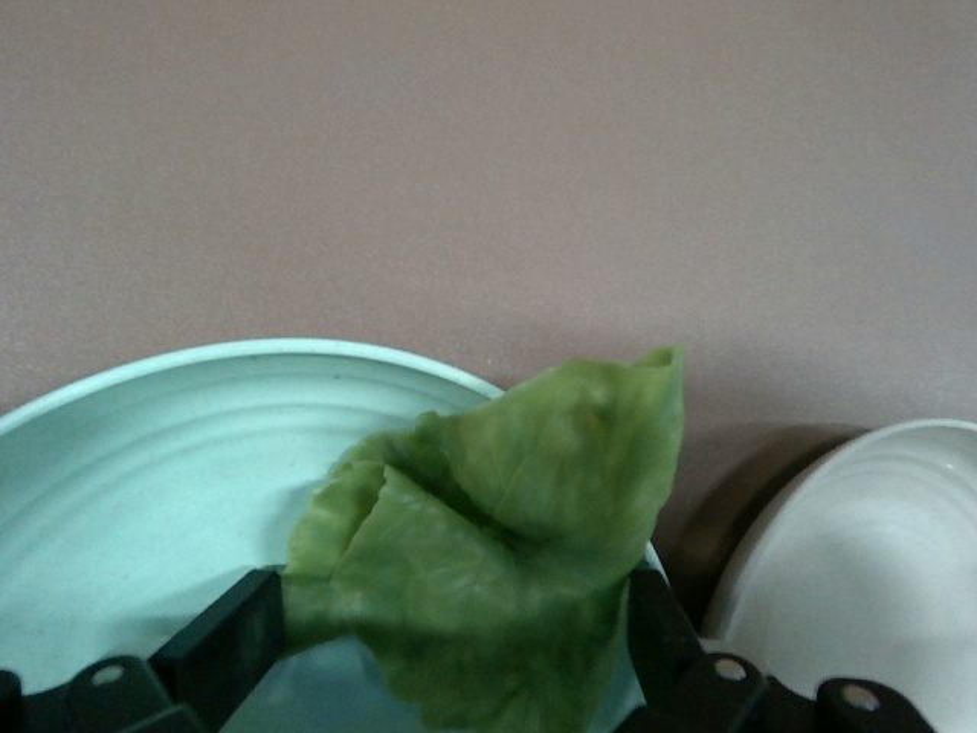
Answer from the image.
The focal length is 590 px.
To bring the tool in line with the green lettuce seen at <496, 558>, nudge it right.
